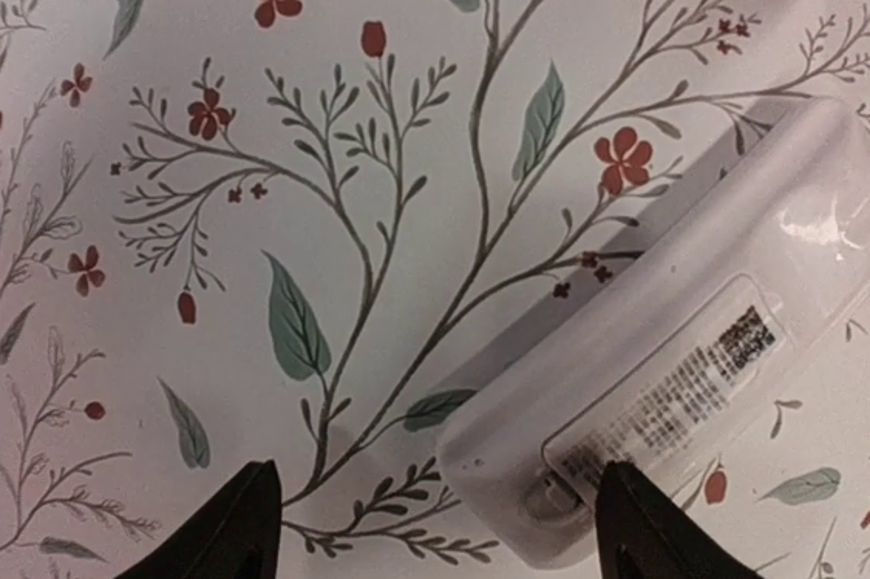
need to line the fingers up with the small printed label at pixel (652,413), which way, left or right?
right
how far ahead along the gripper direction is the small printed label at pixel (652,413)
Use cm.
0.8 cm
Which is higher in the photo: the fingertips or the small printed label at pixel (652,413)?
the small printed label at pixel (652,413)
